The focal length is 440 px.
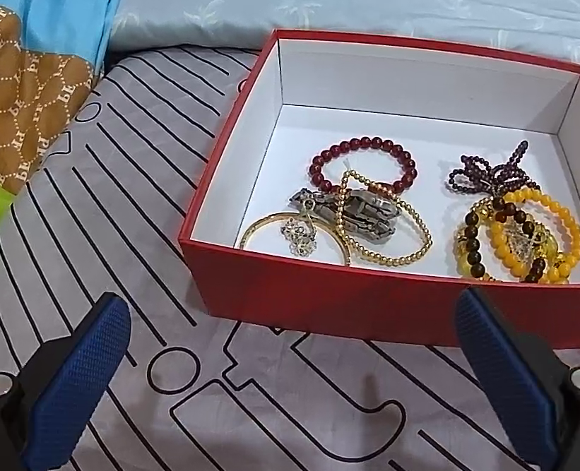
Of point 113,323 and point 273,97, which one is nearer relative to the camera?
point 113,323

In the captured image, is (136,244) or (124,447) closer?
(124,447)

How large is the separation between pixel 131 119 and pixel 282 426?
0.827 feet

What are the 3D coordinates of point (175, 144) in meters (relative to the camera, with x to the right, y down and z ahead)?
(-0.081, -0.063, 0.296)

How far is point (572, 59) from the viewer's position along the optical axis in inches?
12.08

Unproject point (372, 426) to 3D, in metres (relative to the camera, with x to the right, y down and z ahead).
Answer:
(0.037, 0.088, 0.182)

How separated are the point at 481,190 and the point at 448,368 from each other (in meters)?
0.12

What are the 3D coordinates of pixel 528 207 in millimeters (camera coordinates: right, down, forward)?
(152, -13, 248)

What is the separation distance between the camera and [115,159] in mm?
289

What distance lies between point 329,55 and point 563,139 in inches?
7.52

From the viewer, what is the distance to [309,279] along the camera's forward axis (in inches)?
6.54

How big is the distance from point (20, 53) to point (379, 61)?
32.1 centimetres

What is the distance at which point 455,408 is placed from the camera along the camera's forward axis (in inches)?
7.20

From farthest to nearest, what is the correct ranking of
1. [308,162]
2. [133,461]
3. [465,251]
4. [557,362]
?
1. [308,162]
2. [465,251]
3. [133,461]
4. [557,362]

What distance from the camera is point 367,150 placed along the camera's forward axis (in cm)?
28.7

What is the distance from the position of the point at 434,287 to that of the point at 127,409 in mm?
149

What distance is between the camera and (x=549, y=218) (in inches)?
9.54

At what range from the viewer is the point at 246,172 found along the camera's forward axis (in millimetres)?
251

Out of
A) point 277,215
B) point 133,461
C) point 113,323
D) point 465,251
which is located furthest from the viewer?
point 277,215

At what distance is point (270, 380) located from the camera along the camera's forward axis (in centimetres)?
19.8

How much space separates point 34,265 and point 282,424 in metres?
0.17

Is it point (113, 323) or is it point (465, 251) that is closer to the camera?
point (113, 323)

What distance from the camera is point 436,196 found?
259 mm
